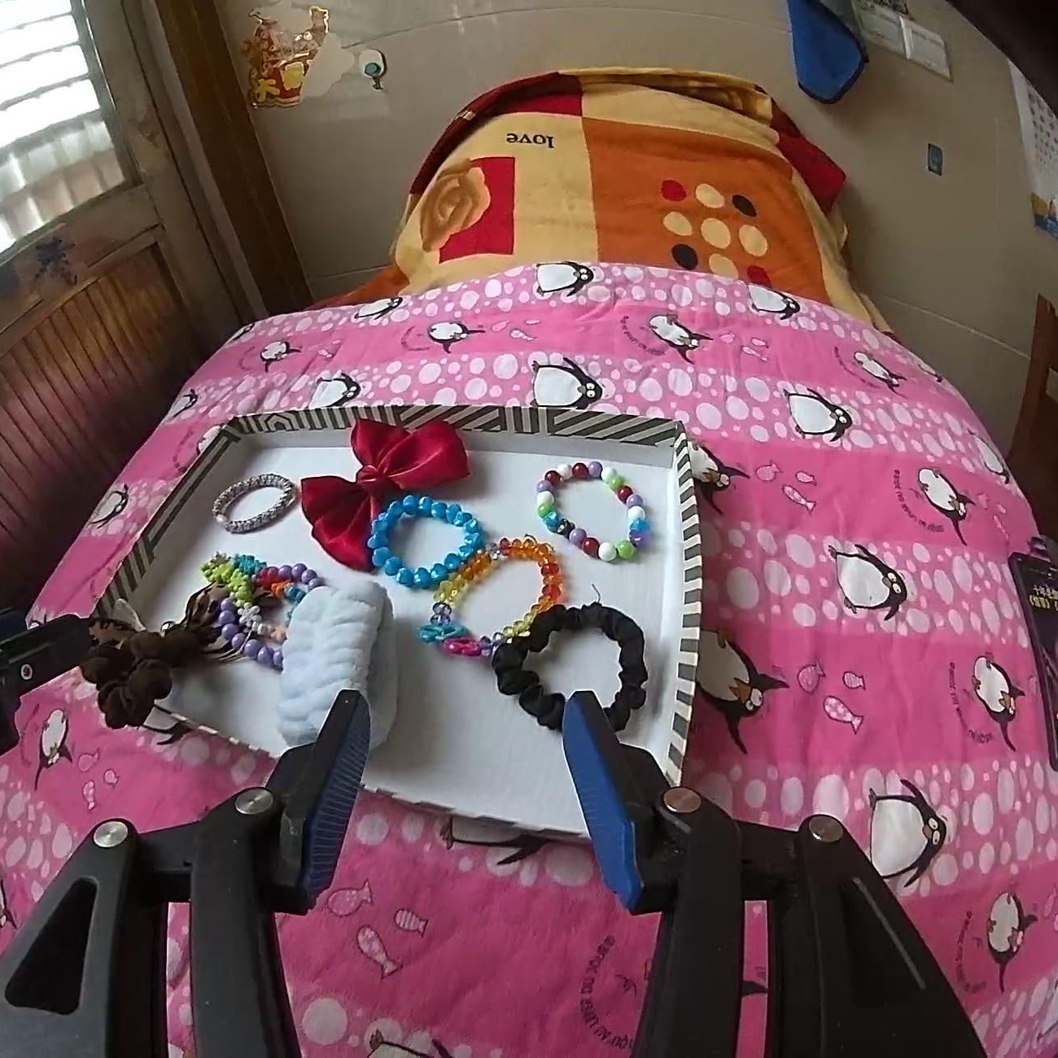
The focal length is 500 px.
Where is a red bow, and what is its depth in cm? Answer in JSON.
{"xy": [401, 461], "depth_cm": 30.4}
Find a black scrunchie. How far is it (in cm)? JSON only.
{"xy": [622, 630], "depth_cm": 20.7}
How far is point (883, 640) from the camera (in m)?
0.193
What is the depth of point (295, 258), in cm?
70.6
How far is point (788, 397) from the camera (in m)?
0.293
